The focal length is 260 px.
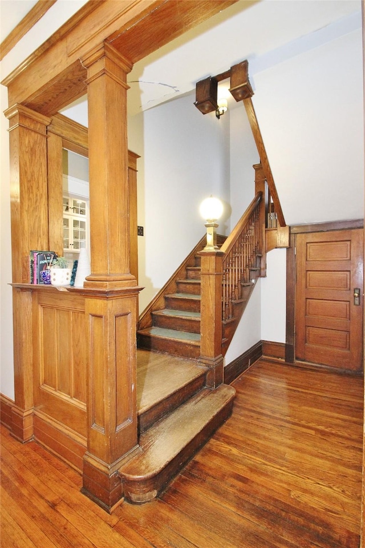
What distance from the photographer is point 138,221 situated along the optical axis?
3025mm

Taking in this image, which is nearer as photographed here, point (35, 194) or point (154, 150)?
point (35, 194)

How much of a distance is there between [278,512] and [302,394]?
1.54 meters

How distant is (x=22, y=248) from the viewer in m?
1.94

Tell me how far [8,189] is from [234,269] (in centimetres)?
225

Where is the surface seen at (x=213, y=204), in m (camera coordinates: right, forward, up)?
(0.29, 2.45, 0.65)

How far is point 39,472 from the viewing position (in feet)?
5.38

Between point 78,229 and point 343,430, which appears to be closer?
point 343,430

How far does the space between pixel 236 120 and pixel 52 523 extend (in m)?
5.75

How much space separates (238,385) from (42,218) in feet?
8.32

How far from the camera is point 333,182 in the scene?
9.32ft

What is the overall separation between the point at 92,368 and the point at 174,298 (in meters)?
1.91

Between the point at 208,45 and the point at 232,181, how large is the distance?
3.44 meters

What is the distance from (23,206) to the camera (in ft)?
6.29

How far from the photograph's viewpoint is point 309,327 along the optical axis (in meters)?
3.54

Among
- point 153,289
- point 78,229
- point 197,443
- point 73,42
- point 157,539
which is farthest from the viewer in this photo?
point 78,229

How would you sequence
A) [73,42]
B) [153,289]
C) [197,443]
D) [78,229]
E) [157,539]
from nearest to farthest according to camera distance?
[157,539], [73,42], [197,443], [153,289], [78,229]

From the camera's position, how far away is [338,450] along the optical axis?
1.86 meters

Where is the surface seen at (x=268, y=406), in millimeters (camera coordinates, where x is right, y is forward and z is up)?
(806, 2453, -1245)

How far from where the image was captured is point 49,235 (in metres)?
2.10

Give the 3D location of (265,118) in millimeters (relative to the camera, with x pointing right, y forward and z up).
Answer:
(821, 2586, 1538)

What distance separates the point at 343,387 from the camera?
2881 millimetres
